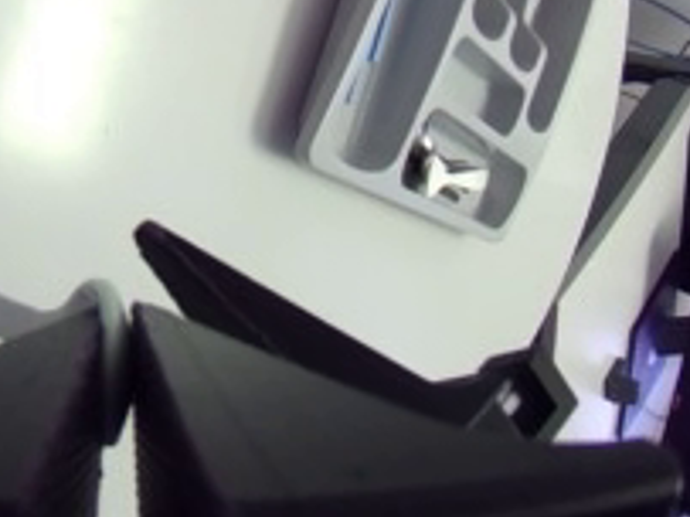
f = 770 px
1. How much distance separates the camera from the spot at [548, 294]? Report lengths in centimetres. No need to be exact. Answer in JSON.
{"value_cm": 88}
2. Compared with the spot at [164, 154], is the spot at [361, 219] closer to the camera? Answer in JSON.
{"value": false}
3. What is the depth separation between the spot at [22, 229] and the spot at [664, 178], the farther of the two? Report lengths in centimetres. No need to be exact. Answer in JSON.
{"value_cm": 83}
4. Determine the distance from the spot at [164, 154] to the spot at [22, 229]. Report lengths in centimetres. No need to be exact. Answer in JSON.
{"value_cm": 9}
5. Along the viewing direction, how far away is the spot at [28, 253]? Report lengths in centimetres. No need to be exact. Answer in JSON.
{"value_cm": 34}
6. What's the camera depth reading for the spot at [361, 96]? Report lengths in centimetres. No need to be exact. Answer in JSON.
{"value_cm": 49}
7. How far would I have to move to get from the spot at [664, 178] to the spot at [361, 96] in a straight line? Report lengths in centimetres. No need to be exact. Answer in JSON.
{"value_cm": 84}
